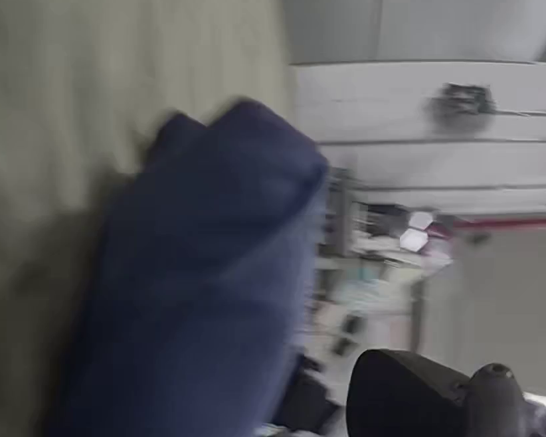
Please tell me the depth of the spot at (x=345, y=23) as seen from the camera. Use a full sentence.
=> The estimated depth of the spot at (x=345, y=23) from the camera is 175.2 centimetres.
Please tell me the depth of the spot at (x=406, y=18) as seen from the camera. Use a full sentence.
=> The estimated depth of the spot at (x=406, y=18) from the camera is 167.6 centimetres.
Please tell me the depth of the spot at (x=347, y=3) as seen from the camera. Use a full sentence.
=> The estimated depth of the spot at (x=347, y=3) from the camera is 161.7 centimetres.
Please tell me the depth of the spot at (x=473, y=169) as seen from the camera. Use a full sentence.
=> The estimated depth of the spot at (x=473, y=169) from the camera is 260.6 centimetres.
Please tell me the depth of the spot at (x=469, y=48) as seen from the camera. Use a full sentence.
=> The estimated depth of the spot at (x=469, y=48) from the camera is 183.2 centimetres.
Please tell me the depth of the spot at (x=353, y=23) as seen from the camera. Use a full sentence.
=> The estimated depth of the spot at (x=353, y=23) from the camera is 174.7 centimetres.
